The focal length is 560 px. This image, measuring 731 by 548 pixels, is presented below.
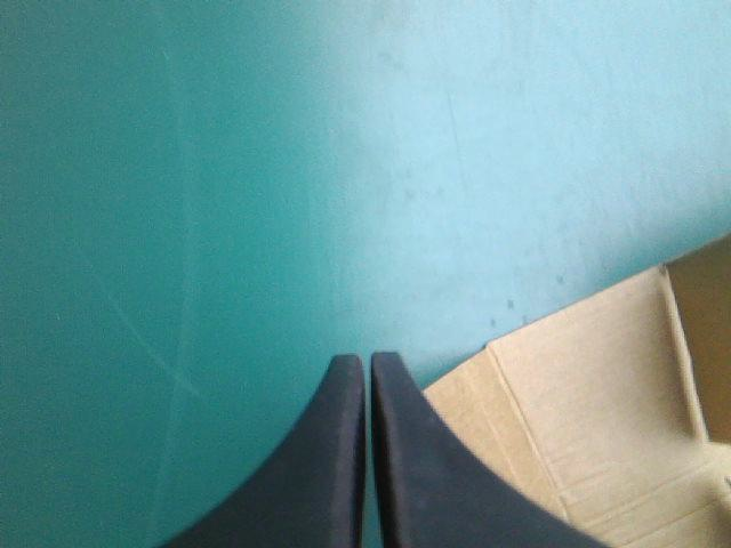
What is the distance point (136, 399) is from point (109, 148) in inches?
5.53

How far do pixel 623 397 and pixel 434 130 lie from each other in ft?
0.566

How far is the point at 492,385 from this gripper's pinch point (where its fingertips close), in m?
0.188

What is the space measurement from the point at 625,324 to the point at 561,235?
5.6 centimetres

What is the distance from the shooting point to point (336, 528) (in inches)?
2.41

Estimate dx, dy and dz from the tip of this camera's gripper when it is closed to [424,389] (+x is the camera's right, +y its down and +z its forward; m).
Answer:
(0.031, 0.043, 0.172)

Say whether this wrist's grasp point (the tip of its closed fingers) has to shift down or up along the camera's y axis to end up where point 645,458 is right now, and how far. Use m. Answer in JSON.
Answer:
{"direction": "down", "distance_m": 0.074}

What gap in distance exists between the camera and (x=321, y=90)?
32.7 centimetres

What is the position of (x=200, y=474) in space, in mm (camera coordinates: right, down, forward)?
(-81, 114, 285)

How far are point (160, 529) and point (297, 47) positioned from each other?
0.881ft

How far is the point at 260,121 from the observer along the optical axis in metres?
0.324

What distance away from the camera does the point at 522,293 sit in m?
0.302

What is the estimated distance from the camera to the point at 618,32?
0.330m

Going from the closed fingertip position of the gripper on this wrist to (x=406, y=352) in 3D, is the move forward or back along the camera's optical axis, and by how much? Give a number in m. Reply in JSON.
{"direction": "forward", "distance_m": 0.176}

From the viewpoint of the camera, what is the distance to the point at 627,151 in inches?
12.47

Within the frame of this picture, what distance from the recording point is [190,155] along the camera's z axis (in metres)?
0.322

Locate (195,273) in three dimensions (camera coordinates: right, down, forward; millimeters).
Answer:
(-90, 15, 307)

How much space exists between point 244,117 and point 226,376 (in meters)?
0.146

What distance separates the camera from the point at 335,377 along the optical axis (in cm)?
10.3

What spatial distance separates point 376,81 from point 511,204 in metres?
0.105

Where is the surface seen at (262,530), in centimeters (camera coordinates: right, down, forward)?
(-1.1, 3.1, 6.1)

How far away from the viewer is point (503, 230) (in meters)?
0.309
